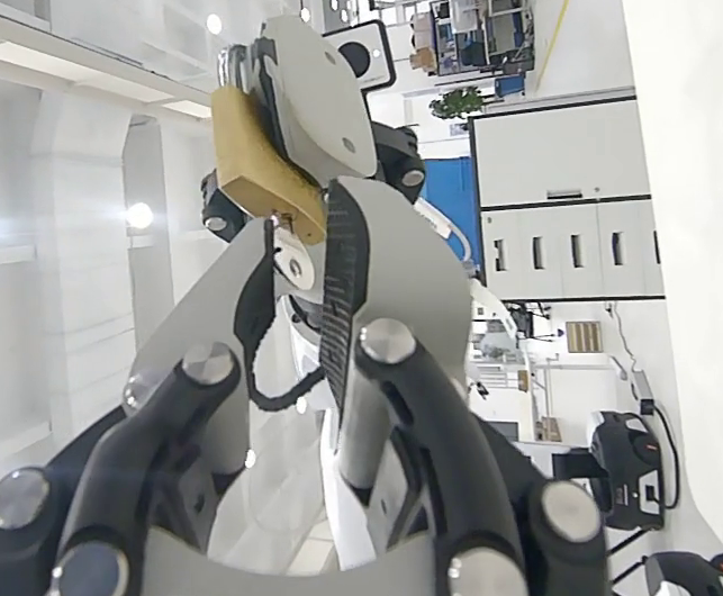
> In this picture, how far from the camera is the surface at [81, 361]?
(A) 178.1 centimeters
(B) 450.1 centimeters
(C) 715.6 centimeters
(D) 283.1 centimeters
(B)
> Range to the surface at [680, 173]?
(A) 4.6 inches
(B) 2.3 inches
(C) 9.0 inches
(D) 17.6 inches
(D)
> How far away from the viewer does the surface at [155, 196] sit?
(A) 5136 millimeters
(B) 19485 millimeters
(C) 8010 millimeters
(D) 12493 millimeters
(A)
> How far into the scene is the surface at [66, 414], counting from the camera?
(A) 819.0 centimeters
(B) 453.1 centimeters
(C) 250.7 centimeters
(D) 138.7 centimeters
(B)
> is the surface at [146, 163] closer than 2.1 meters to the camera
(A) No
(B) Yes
(A)
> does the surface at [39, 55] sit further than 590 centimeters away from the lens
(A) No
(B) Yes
(A)
